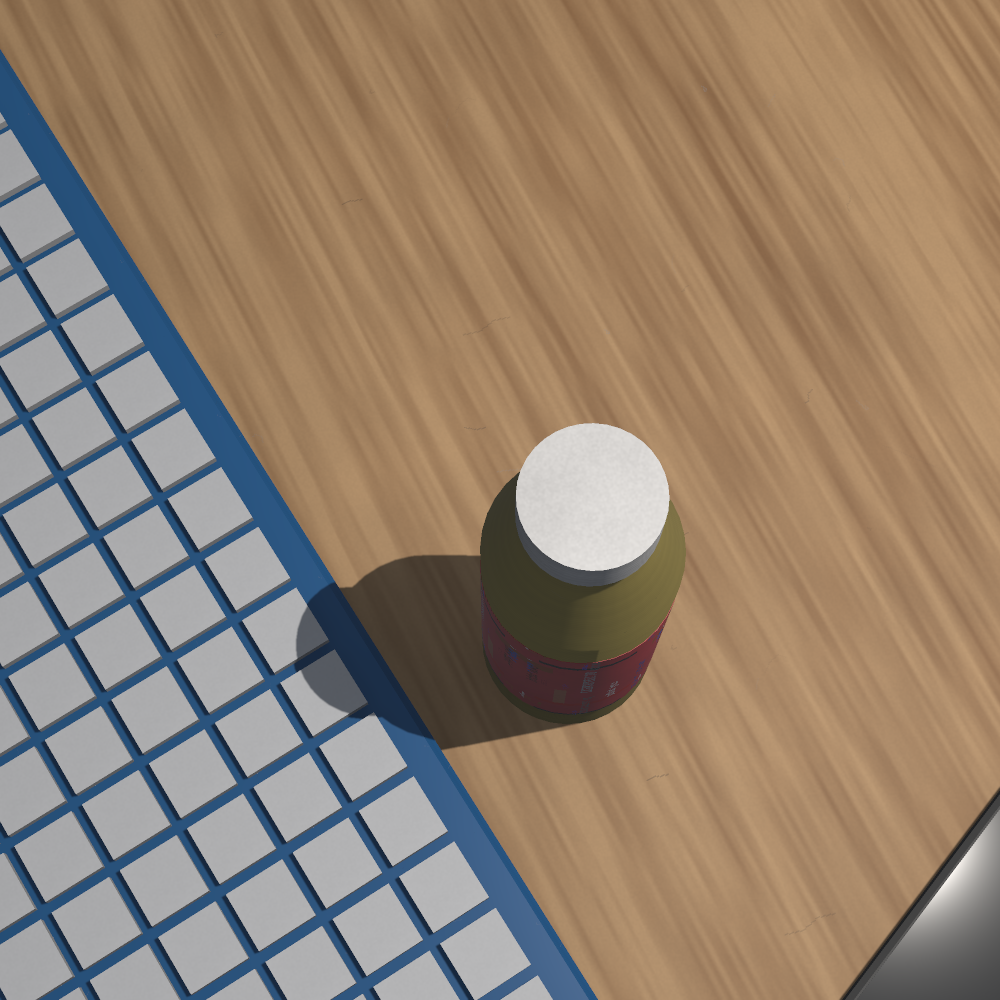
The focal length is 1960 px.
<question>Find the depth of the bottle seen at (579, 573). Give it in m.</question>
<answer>0.382 metres.</answer>
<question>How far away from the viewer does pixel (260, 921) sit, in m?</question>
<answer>0.478 metres.</answer>
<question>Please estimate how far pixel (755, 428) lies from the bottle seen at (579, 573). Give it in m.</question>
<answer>0.162 metres.</answer>
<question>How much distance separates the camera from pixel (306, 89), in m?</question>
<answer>0.558 metres.</answer>
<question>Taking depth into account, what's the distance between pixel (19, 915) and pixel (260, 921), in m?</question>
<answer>0.059 metres.</answer>
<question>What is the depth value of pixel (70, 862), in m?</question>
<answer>0.482 metres.</answer>
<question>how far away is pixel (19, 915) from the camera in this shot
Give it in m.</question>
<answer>0.478 metres.</answer>
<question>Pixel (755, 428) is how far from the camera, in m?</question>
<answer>0.531 metres.</answer>
